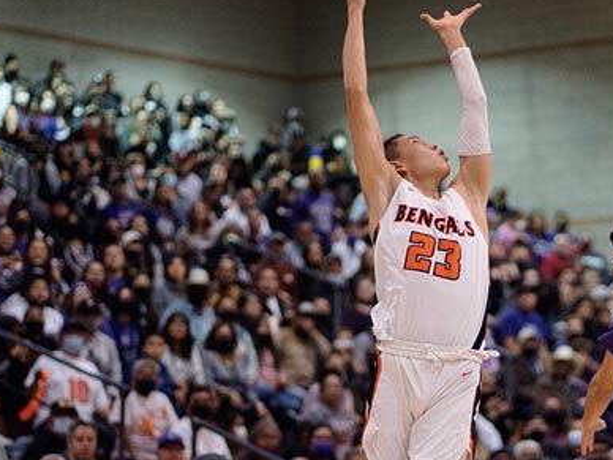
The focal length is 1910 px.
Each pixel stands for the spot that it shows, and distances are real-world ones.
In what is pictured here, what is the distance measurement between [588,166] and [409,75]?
392 cm

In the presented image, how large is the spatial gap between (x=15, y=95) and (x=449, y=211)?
18758 millimetres

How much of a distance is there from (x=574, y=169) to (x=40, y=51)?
9040 mm

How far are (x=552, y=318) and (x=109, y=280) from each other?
25.2ft

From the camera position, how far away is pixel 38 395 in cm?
1713

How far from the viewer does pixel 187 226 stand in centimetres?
2378

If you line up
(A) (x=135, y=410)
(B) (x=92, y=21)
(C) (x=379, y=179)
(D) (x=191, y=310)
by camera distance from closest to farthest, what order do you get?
(C) (x=379, y=179)
(A) (x=135, y=410)
(D) (x=191, y=310)
(B) (x=92, y=21)

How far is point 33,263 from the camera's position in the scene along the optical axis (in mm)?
19900

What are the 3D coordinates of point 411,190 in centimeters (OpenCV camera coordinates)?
(46, -17, 843)

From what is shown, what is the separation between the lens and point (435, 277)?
8.32 m

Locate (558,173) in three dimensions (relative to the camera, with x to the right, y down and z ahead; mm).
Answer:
(4286, -973, 32359)

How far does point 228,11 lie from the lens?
112ft

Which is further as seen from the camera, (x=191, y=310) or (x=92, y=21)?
(x=92, y=21)

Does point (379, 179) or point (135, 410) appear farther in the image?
point (135, 410)

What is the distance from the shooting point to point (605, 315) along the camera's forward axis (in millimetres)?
25344

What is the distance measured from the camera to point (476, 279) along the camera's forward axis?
845 centimetres

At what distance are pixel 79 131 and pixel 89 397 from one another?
8.48 meters

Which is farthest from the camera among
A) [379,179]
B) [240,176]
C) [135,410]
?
[240,176]

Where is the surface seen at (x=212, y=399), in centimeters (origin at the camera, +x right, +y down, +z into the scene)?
(-87, 156, 1772)

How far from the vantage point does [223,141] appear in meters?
29.2

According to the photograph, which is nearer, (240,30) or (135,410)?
(135,410)

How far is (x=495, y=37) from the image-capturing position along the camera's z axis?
110 ft

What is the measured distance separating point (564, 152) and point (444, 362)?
2439 centimetres
